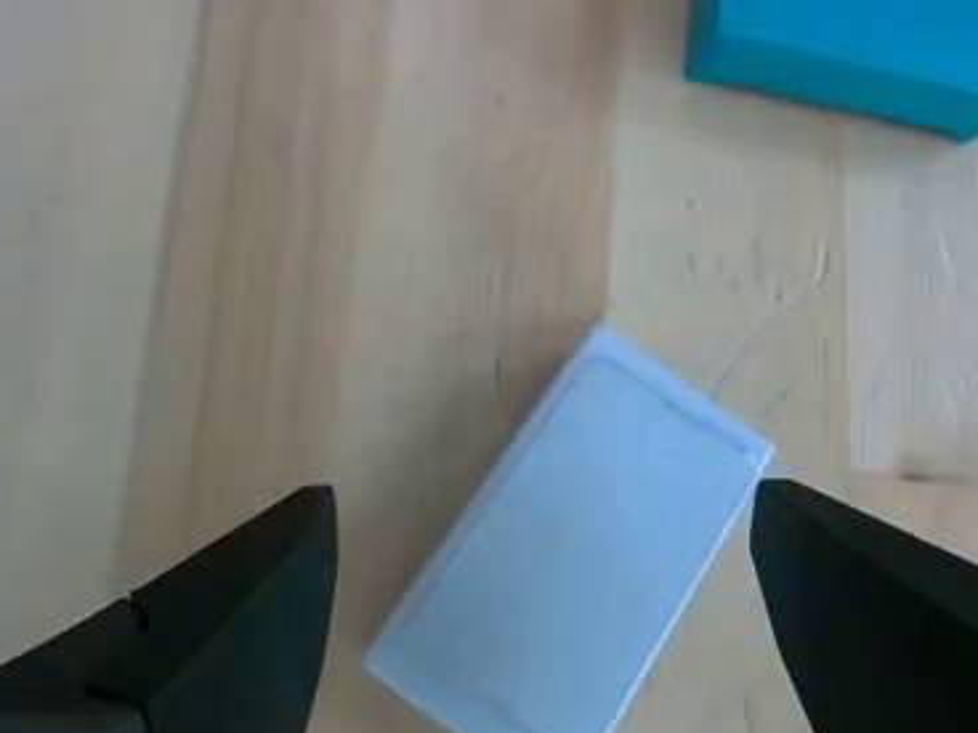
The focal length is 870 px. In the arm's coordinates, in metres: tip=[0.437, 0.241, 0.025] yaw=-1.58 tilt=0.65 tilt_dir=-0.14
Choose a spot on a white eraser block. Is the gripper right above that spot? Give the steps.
White eraser block: pixel (532, 620)
Spot straight below the gripper: (548, 546)
Error right in the picture ≈ -0.002 m
Error up in the picture ≈ -0.010 m
Picture right, in the arm's axes = (cos(yaw), sin(yaw)) = (cos(-1.58), sin(-1.58)) = (-0.009, -1.000)
Picture up, in the arm's axes = (-sin(yaw), cos(yaw)) = (1.000, -0.009)
Move = error right · picture right + error up · picture up = -0.002 · (-0.009, -1.000) + (-0.010) · (1.000, -0.009) = (-0.010, 0.002) m
Target = tip + move = (0.437, 0.241) + (-0.010, 0.002) = (0.427, 0.243) m
Distance to move = √((-0.010)² + 0.002²) = 0.010 m
Lined up (within 0.02 m)? 0.010 < 0.02, so yes
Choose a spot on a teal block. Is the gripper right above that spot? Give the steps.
Teal block: pixel (851, 6)
Spot straight below the gripper: (548, 546)
Error right in the picture ≈ 0.057 m
Error up in the picture ≈ 0.100 m
Picture right, in the arm's axes = (cos(yaw), sin(yaw)) = (cos(-1.58), sin(-1.58)) = (-0.009, -1.000)
Picture up, in the arm's axes = (-sin(yaw), cos(yaw)) = (1.000, -0.009)
Move = error right · picture right + error up · picture up = 0.057 · (-0.009, -1.000) + 0.100 · (1.000, -0.009) = (0.099, -0.058) m
Target = tip + move = (0.437, 0.241) + (0.099, -0.058) = (0.536, 0.183) m
Distance to move = √(0.099² + (-0.058)²) = 0.115 m
Lined up (within 0.02 m)? 0.115 ≥ 0.02, so no
